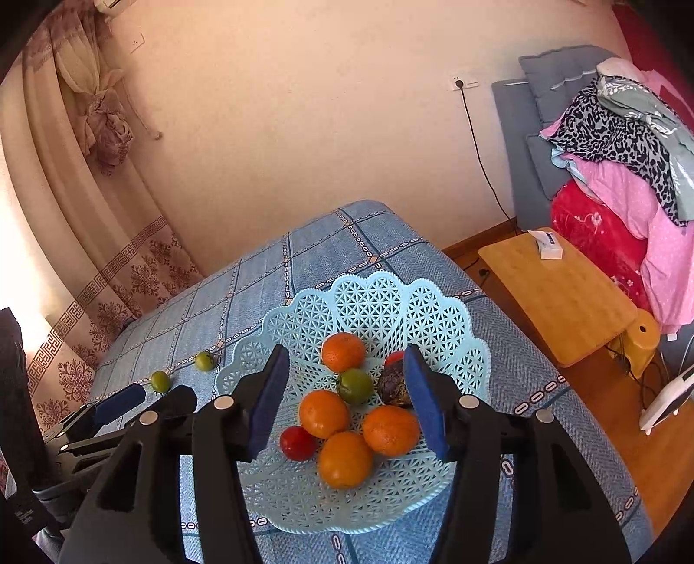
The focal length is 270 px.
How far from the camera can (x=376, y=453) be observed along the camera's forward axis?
0.542 feet

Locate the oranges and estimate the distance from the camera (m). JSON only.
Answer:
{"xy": [345, 460], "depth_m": 0.142}

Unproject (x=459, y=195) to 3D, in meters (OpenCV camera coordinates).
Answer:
(0.596, -0.464, 1.236)

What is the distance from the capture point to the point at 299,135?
0.988m

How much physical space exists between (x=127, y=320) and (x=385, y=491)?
86.9 centimetres

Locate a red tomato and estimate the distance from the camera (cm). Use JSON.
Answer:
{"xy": [297, 443], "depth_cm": 17.5}

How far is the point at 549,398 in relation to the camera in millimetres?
140

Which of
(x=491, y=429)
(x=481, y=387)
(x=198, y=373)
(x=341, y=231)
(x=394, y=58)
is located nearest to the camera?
(x=491, y=429)

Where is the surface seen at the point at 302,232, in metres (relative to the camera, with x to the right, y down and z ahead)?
(-0.086, -0.108, 0.545)

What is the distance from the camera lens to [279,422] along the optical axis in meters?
0.210

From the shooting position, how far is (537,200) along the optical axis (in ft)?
3.520

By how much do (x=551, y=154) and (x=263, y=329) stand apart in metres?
1.367

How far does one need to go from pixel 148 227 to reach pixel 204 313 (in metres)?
0.878

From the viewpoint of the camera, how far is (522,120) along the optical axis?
92.1 cm

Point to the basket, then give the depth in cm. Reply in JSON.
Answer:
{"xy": [378, 300], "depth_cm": 24.7}

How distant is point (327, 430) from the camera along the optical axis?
17.0 centimetres

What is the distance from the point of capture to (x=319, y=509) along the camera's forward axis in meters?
0.119

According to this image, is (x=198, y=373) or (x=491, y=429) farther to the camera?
(x=198, y=373)

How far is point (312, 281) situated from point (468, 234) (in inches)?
50.34

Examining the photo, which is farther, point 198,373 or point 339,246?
point 339,246
